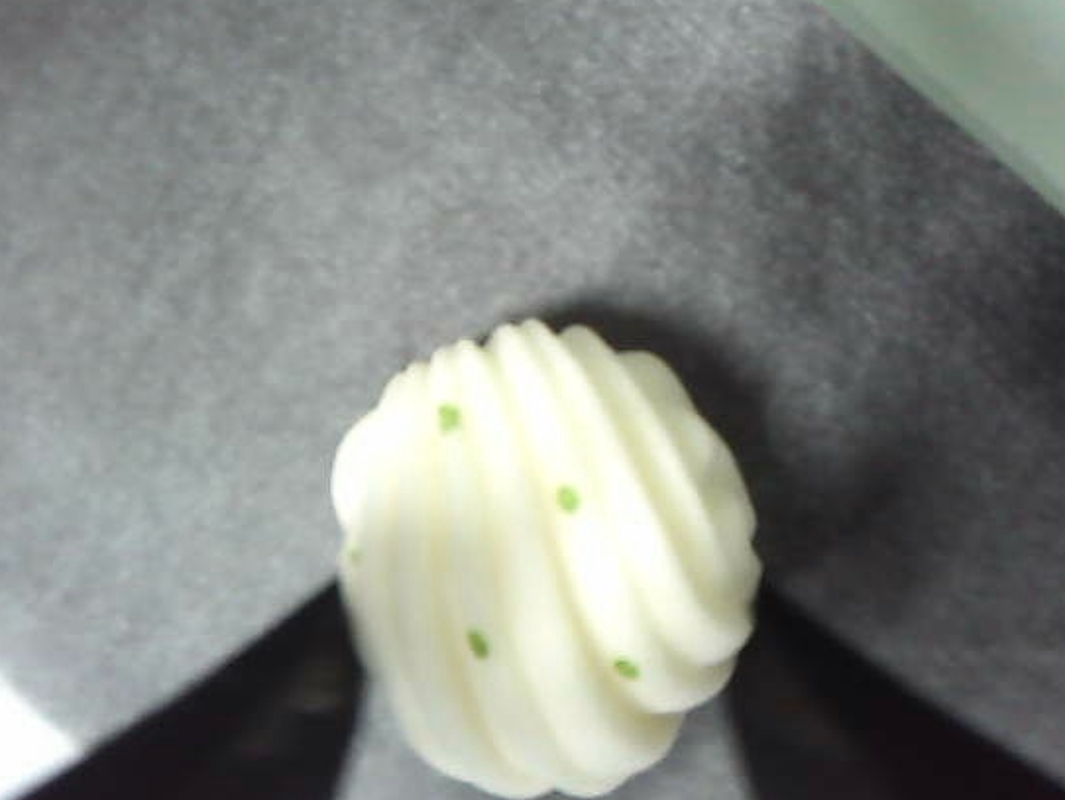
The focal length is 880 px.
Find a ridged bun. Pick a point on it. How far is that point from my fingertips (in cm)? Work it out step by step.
Where the fingertips would meet: pixel (547, 593), depth ≈ 12.3 cm
Ridged bun: pixel (545, 500), depth ≈ 9.2 cm
Forward = object depth - fingertip depth = 9.2 - 12.3 = -3.1 cm
Right of the fingertips ≈ 0.0 cm
Down from the fingertips ≈ -1.7 cm
Distance = √(forward² + right² + down²) = √((-3.1)² + 0.0² + (-1.7)²) = 3.5 cm
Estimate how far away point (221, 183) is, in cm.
12.5
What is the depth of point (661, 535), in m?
0.09
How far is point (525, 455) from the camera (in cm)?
9.4
